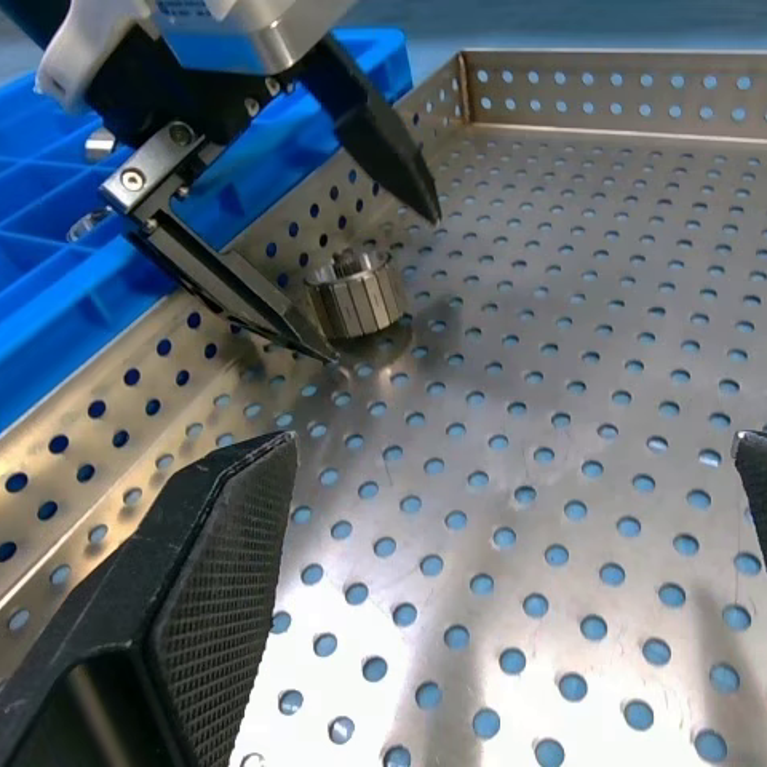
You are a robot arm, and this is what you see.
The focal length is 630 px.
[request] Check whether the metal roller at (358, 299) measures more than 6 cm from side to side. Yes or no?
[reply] no
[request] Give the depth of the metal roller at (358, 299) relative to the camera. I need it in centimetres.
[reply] 22.6
